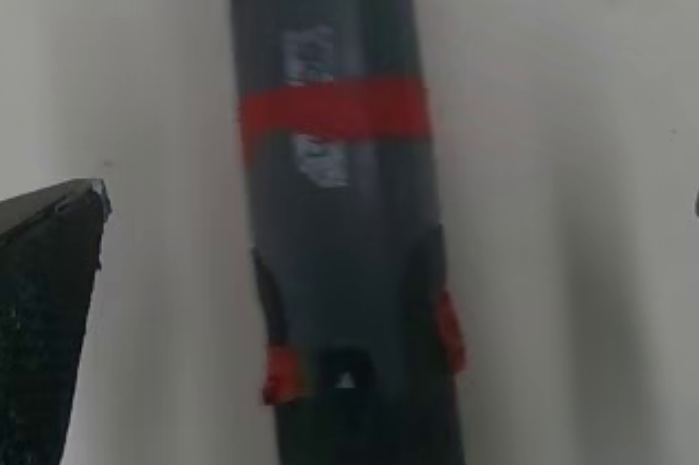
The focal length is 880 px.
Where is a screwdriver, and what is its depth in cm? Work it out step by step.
Pixel: (345, 256)
Endpoints: (251, 241), (440, 224)
Size in pixels = sqrt((440 - 251)^2 + (241 - 224)^2) = 190 px
Real size ≈ 3.2 cm
Depth = focal length * real size / size in pixels = 880 * 3.2 / 190 = 14.8 cm
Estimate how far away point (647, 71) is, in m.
0.164
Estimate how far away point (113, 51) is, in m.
0.183
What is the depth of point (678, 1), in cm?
16.4
